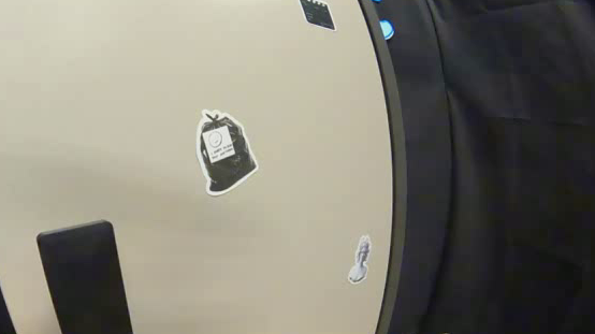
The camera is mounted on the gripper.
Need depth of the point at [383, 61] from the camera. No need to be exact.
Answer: approximately 34 centimetres
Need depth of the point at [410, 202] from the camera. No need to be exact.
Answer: approximately 109 centimetres
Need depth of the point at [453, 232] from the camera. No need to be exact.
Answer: approximately 113 centimetres
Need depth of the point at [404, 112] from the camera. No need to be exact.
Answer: approximately 106 centimetres
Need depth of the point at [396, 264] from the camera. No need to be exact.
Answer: approximately 38 centimetres
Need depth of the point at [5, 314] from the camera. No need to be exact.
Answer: approximately 54 centimetres
